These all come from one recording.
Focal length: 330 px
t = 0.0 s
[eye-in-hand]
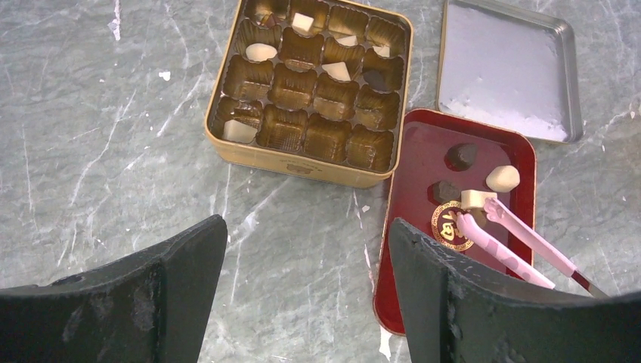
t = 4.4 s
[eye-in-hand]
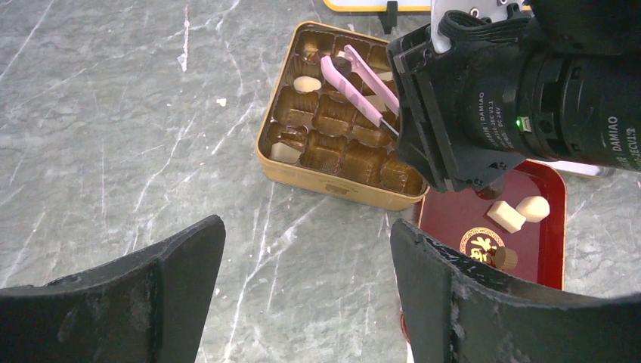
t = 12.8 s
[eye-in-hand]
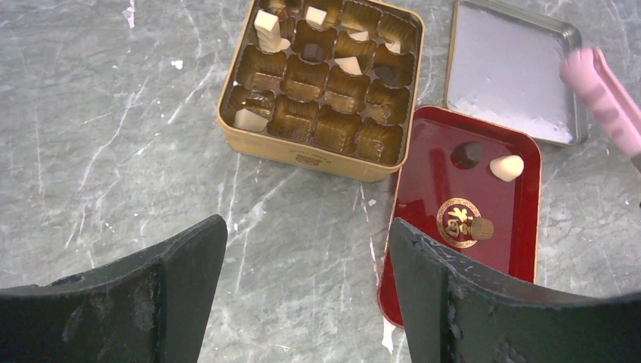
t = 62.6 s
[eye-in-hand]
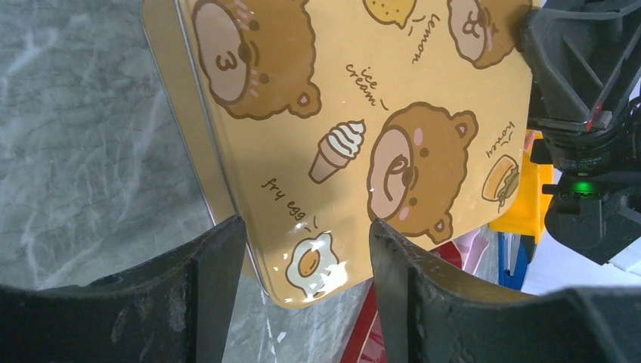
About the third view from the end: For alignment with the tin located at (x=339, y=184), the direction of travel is right.
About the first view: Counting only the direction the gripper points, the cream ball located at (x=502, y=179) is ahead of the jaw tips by 155 mm.
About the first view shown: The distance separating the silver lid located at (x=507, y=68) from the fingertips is 402 mm.
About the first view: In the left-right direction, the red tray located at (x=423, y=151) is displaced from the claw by 124 mm to the right.
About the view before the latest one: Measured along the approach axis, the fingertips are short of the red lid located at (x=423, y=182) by 153 mm.
